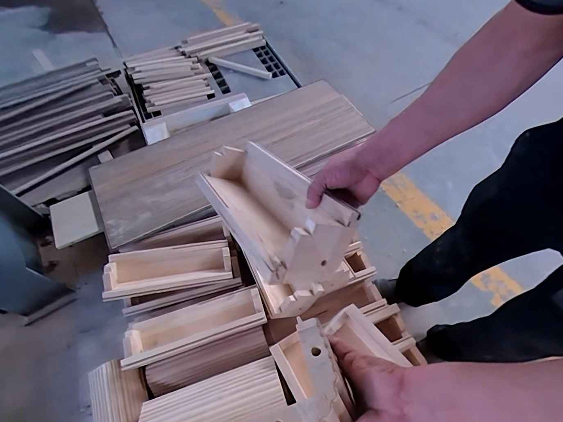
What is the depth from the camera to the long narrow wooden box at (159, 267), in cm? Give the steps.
Edges: (103, 279), (230, 258)
True size across the view ≈ 40.6 cm
Size in the image = sqrt((230 - 103)^2 + (279 - 258)^2) = 129 px
Focal length ≈ 310 px
Distance = focal length * true size / size in the image = 310 * 40.6 / 129 = 97.6 cm
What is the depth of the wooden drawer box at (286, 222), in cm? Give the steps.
Edges: (198, 174), (338, 266)
True size across the view ≈ 30.1 cm
Size in the image = sqrt((338 - 198)^2 + (266 - 174)^2) = 168 px
Distance = focal length * true size / size in the image = 310 * 30.1 / 168 = 55.5 cm
